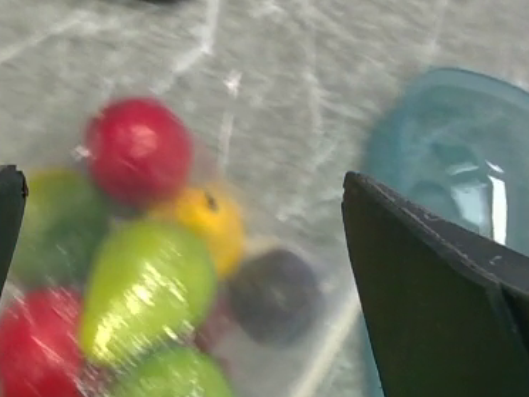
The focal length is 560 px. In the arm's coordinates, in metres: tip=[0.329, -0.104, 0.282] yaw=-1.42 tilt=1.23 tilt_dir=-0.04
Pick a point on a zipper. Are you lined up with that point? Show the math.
Zipper: pixel (306, 377)
Going straight down, the gripper lands at: (10, 246)
Gap right in the image ≈ 0.187 m
Gap up in the image ≈ -0.082 m
Image right, in the arm's axes = (cos(yaw), sin(yaw)) = (cos(-1.42), sin(-1.42)) = (0.150, -0.989)
Image up, in the arm's axes = (-sin(yaw), cos(yaw)) = (0.989, 0.150)
Move = gap right * image right + gap up * image up = 0.187 * (0.150, -0.989) + (-0.082) * (0.989, 0.150) = (-0.053, -0.197) m
New position = tip + move = (0.329, -0.104) + (-0.053, -0.197) = (0.276, -0.301) m
Distance to move = sqrt((-0.053)^2 + (-0.197)^2) = 0.204 m
Lined up (within 0.02 m)? 0.204 >= 0.02, so no
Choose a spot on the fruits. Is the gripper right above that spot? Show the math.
Fruits: pixel (142, 299)
Going straight down, the gripper lands at: (10, 246)
Gap right in the image ≈ 0.058 m
Gap up in the image ≈ -0.032 m
Image right, in the arm's axes = (cos(yaw), sin(yaw)) = (cos(-1.42), sin(-1.42)) = (0.150, -0.989)
Image up, in the arm's axes = (-sin(yaw), cos(yaw)) = (0.989, 0.150)
Move = gap right * image right + gap up * image up = 0.058 * (0.150, -0.989) + (-0.032) * (0.989, 0.150) = (-0.023, -0.062) m
New position = tip + move = (0.329, -0.104) + (-0.023, -0.062) = (0.306, -0.166) m
Distance to move = sqrt((-0.023)^2 + (-0.062)^2) = 0.066 m
Lined up (within 0.02 m)? 0.066 >= 0.02, so no
